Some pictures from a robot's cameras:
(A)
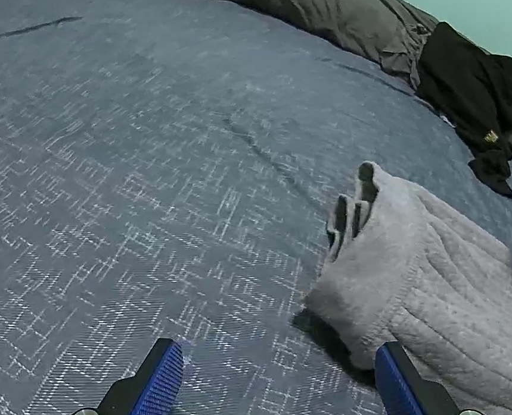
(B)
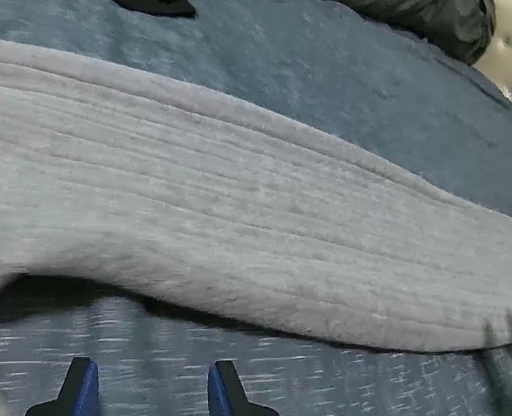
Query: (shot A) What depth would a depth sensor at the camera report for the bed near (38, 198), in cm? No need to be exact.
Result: Looks like 19 centimetres.
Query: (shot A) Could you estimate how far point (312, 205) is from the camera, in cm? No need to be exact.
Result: Roughly 28 centimetres from the viewpoint.
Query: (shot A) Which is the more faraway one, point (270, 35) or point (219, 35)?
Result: Point (270, 35) lies farther out.
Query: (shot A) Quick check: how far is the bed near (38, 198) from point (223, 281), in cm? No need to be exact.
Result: It's about 12 centimetres.
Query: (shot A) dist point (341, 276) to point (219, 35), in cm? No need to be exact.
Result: About 53 centimetres, straight-line.
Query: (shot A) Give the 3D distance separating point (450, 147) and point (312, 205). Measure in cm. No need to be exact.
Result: approx 42 centimetres
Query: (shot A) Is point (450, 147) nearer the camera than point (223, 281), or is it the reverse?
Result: Point (223, 281), by the look of it.
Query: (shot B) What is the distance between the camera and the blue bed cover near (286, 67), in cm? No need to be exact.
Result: Somewhere near 46 centimetres.
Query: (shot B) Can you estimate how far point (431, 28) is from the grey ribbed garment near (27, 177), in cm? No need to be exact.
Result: They're about 105 centimetres apart.
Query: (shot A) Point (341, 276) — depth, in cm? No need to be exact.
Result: Looks like 18 centimetres.
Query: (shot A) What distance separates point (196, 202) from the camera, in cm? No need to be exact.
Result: The depth is 24 centimetres.
